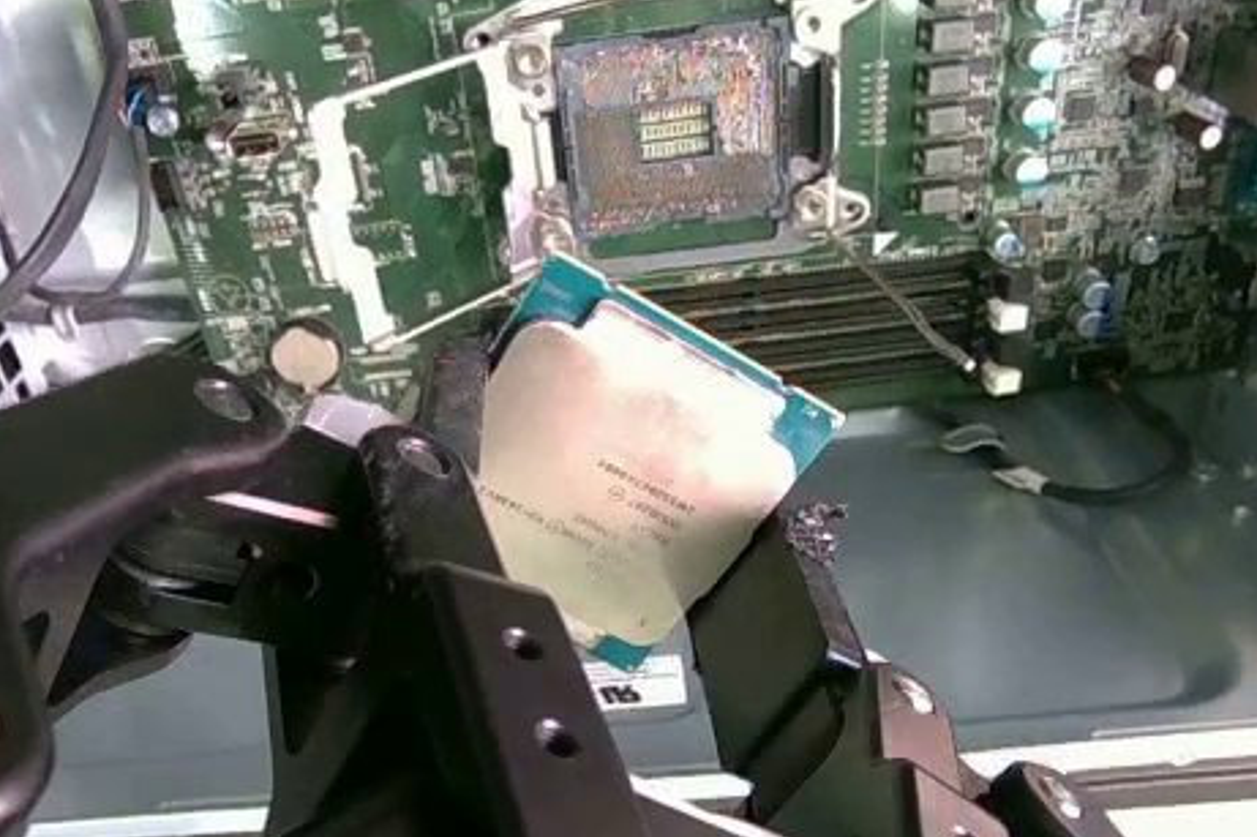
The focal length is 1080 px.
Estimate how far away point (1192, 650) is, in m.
0.239
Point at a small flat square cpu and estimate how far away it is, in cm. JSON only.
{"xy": [631, 470], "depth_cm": 14.5}
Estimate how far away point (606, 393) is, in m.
0.142
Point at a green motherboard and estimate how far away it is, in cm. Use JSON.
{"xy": [1089, 107], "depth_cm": 27.8}
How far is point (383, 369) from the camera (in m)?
0.328
